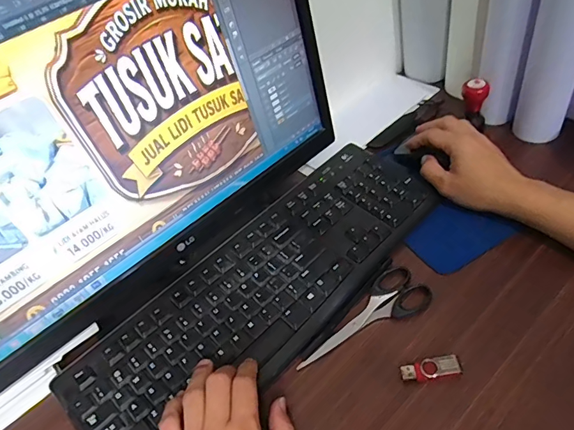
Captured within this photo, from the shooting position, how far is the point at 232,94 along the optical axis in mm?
409

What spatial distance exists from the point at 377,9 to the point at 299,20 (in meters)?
0.31

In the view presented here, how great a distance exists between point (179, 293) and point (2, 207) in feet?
0.61

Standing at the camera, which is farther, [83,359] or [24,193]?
[83,359]

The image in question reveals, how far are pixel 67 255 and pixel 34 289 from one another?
3.6cm

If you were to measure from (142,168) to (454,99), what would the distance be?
490 millimetres

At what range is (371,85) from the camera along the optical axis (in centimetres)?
73.3

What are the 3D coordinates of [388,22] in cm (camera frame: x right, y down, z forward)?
(16.1, -30.2, 68.4)

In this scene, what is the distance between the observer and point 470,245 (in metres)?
0.47

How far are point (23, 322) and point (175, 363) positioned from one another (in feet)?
0.43

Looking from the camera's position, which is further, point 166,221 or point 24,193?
point 166,221

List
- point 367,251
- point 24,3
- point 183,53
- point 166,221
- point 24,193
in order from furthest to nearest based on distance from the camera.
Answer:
point 367,251 > point 166,221 > point 183,53 > point 24,193 > point 24,3

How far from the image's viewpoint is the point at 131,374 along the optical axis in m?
0.41

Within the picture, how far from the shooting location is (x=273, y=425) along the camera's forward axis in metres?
0.36

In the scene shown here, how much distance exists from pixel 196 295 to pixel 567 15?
20.19 inches

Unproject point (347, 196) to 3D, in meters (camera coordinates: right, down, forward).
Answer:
(0.075, -0.023, 0.525)

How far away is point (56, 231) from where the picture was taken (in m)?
0.36

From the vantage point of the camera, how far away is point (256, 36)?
0.40 meters

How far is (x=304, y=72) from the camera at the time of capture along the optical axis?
1.492 ft

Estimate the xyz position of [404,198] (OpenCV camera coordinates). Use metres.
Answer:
(0.141, -0.019, 0.509)

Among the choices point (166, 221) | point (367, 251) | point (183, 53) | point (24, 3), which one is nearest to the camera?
point (24, 3)

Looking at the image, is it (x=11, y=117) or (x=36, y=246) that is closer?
(x=11, y=117)

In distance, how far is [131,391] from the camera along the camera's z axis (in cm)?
40.1
